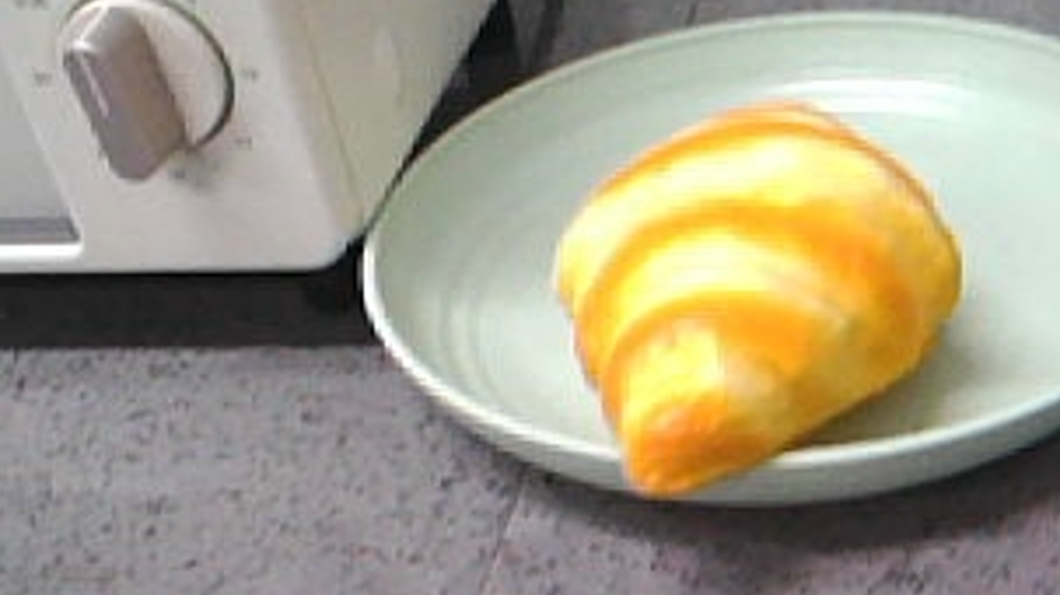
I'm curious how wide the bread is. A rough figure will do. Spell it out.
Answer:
eight centimetres
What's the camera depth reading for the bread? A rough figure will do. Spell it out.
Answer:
thirty-two centimetres
